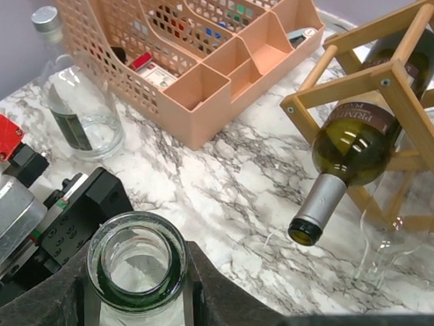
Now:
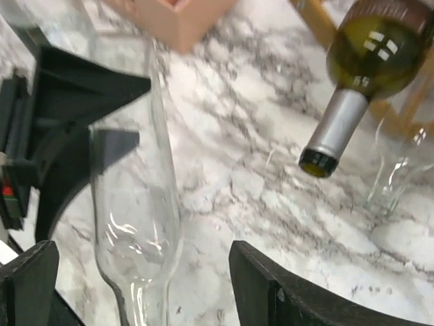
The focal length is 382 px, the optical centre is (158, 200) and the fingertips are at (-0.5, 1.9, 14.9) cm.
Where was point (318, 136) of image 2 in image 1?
[304, 209]
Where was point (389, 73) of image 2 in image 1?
[363, 163]
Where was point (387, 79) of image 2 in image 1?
[362, 168]
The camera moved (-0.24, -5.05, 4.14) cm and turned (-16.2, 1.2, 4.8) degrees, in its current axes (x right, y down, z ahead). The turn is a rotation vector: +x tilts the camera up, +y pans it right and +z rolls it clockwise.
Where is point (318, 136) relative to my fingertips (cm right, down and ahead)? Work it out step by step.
Same point in image 1: (304, 209)
Lens distortion: small
Without the rotation = (304, 209) rotated by (16.2, -1.2, -4.8) degrees = (296, 87)
Disparity in y = 87 - 136 = -49 px
Pixels from centre = 87 - 200 = -113 px
Depth = (focal length * move down - pixels from centre * move ahead) / disparity = (382 * (-5.05) - (-113) * 4.14) / (-49) = (-1929.1 - (-467.82)) / (-49) = -1461.28 / (-49) = 29.8 cm
Right of the camera = (x - centre x) * depth / focal length = (318 - 158) * 29.8 / 382 = 12.5 cm
Down from the camera = (y - centre y) * depth / focal length = (136 - 200) * 29.8 / 382 = -5.0 cm
Offset = (right, down, depth) - fingertips = (12.5, -5.0, 29.8) - (-0.5, 1.9, 14.9) = (13.0, -6.9, 14.9) cm
Is that point where the fingertips would close? no
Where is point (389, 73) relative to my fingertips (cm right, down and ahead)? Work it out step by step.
Same point in image 1: (363, 163)
Lens distortion: small
Without the rotation = (363, 163) rotated by (16.2, -1.2, -4.8) degrees = (359, 30)
Disparity in y = 30 - 73 = -43 px
Pixels from centre = 30 - 200 = -170 px
Depth = (focal length * move down - pixels from centre * move ahead) / disparity = (382 * (-5.05) - (-170) * 4.14) / (-43) = (-1929.1 - (-703.8)) / (-43) = -1225.3 / (-43) = 28.5 cm
Right of the camera ≈ 17.4 cm
Down from the camera ≈ -9.6 cm
Offset = (right, down, depth) - fingertips = (17.4, -9.6, 28.5) - (-0.5, 1.9, 14.9) = (17.9, -11.5, 13.6) cm
Is that point where the fingertips would close? no
